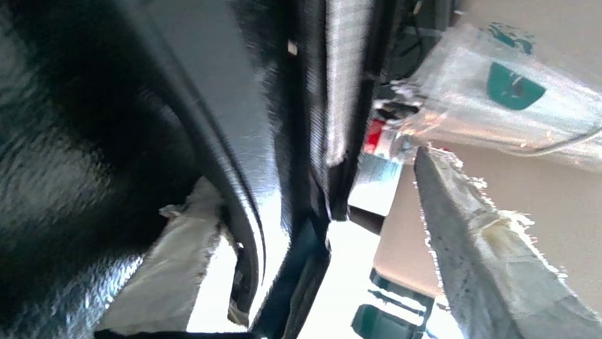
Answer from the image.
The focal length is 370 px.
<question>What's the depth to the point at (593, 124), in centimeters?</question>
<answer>About 43.6 centimeters</answer>
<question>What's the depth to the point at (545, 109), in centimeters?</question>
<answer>About 43.3 centimeters</answer>
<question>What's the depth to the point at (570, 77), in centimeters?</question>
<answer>About 42.7 centimeters</answer>
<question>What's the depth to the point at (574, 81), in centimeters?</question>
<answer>About 42.6 centimeters</answer>
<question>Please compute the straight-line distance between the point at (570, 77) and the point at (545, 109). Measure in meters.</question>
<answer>About 0.045 meters</answer>
